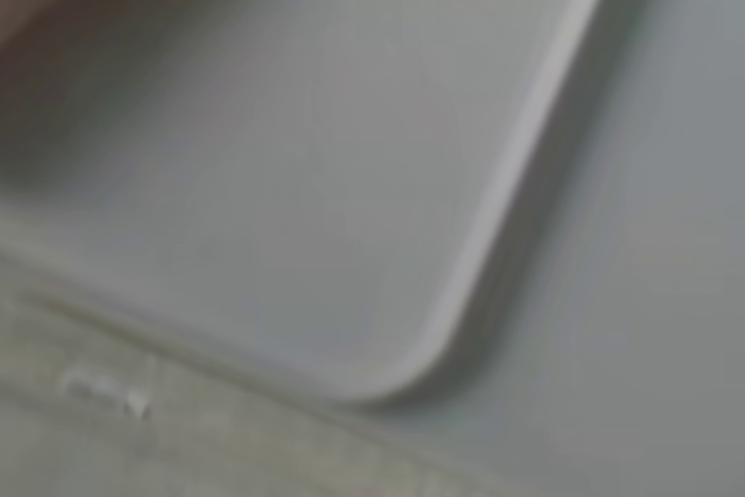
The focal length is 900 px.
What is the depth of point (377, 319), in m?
0.28
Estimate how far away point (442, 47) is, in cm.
28.2
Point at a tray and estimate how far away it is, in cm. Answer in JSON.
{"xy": [259, 155], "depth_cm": 28.4}
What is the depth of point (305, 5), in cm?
28.6
